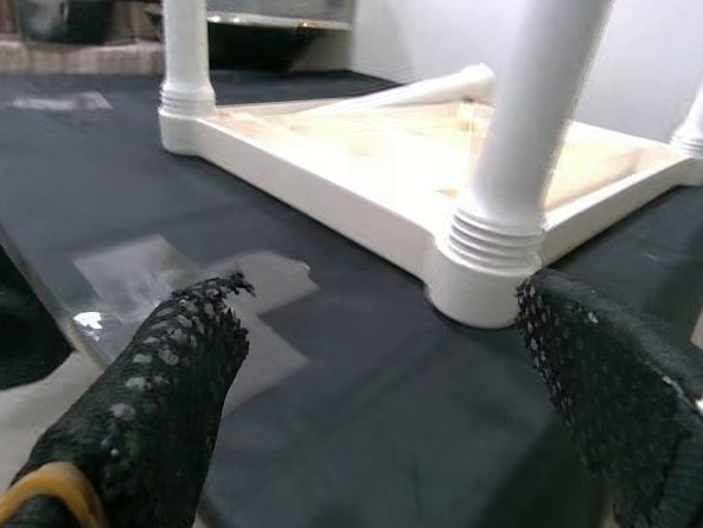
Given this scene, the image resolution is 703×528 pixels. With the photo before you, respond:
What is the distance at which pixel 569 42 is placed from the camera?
0.214m

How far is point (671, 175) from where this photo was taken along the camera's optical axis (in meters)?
0.539

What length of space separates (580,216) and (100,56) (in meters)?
0.998

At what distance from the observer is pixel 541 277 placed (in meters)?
0.098

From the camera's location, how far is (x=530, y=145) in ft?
0.780

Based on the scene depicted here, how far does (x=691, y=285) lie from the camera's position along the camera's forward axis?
35.8cm

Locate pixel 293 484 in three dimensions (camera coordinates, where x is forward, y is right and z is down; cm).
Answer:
(17.0, -2.1, 7.8)

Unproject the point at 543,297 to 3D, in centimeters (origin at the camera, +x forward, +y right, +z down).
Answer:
(9.4, 3.7, 0.6)

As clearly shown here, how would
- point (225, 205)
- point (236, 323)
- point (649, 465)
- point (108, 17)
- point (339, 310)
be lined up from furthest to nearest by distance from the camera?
point (108, 17), point (225, 205), point (339, 310), point (236, 323), point (649, 465)

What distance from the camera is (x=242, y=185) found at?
424mm

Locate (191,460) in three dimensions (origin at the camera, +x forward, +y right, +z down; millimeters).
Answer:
(71, -24, 29)

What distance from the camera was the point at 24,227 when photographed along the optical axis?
0.318 metres

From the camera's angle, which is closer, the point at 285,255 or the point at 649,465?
the point at 649,465

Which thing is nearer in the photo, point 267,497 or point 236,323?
point 236,323

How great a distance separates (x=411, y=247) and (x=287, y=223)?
10.7 centimetres

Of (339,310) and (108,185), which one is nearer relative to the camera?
(339,310)

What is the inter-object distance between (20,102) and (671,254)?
73.5 centimetres

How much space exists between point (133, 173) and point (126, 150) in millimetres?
73

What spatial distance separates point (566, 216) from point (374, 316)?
0.159m

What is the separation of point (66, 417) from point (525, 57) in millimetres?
232

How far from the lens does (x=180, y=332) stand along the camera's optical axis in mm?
77

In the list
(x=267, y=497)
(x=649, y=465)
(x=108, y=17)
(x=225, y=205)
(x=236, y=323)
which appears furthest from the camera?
(x=108, y=17)

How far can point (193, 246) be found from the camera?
32.2cm
